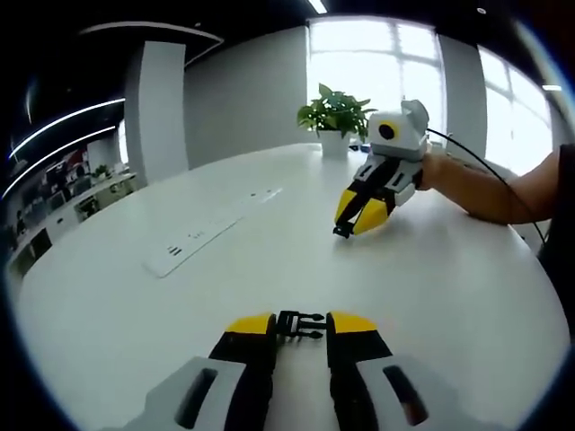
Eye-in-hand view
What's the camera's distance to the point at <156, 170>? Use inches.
72.2
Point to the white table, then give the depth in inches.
<431, 296>, 5.4 inches
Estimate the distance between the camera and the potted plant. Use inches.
28.1
